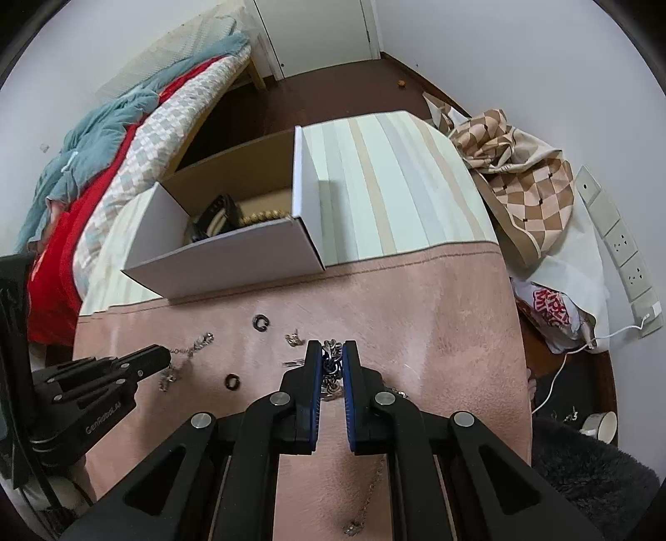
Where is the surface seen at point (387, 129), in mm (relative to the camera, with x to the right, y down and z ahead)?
(72, -195, 280)

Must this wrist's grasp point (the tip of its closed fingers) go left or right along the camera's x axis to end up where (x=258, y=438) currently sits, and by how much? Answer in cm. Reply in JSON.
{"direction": "left", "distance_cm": 2.0}

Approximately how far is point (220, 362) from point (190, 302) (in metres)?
0.075

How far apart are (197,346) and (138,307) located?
4.69 inches

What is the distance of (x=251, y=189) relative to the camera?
261 mm

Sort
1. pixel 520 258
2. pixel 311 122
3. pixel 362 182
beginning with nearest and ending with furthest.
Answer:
1. pixel 362 182
2. pixel 520 258
3. pixel 311 122

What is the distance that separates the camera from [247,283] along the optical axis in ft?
0.709

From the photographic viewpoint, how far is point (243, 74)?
4.993ft

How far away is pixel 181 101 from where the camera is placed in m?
0.626

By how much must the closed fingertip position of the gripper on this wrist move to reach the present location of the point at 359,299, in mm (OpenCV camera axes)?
(20, -24, 64)

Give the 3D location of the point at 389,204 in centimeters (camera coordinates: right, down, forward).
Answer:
(5.4, -7.2, 22.7)

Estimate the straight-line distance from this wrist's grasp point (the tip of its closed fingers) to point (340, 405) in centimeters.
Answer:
5.8

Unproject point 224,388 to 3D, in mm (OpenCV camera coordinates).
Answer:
(-87, 86, 183)

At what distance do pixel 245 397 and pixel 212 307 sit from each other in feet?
0.296

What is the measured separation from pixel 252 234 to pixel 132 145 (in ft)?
2.357

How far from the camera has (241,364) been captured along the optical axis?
0.189 metres

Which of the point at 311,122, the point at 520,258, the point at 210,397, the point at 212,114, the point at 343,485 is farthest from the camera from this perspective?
the point at 212,114

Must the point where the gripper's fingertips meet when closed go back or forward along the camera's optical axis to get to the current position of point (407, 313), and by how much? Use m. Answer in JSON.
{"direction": "forward", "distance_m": 0.051}

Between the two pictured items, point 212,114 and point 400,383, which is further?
point 212,114

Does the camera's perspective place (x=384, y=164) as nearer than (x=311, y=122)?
Yes

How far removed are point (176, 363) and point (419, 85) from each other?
1785mm

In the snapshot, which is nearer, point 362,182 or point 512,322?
point 512,322

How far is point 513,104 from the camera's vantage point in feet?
1.738

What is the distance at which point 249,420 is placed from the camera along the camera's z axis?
0.062 meters

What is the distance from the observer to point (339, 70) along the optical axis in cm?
152.4

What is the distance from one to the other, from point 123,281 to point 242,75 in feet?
7.255

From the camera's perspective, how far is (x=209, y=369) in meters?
0.193
